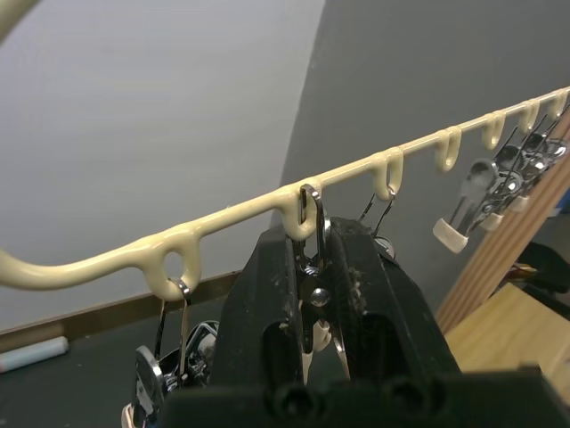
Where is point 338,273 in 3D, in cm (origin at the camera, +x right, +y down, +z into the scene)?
(1.2, 1.3, 7.6)

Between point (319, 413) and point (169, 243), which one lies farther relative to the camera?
point (169, 243)

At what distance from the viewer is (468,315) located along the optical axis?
490 millimetres

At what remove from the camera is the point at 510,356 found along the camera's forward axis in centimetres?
40.0

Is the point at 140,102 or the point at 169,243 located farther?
the point at 140,102

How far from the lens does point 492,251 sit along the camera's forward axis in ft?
1.50

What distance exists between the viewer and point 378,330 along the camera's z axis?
0.212 feet

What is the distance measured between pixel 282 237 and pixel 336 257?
16 millimetres

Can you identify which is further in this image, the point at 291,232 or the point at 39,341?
the point at 39,341

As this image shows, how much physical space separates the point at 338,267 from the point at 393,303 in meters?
0.01

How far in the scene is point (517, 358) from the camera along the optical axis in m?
0.40

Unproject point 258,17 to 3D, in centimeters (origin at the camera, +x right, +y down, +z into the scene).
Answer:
(-5.8, -43.4, 78.4)

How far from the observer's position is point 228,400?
4.9cm

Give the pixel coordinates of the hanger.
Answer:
(223, 215)

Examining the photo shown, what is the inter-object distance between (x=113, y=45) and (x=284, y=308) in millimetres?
747

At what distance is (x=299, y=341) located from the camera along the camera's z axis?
6.4cm

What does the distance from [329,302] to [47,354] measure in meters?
1.04

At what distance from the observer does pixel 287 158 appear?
1.07m

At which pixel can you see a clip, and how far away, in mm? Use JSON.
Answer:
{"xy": [320, 297], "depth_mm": 90}
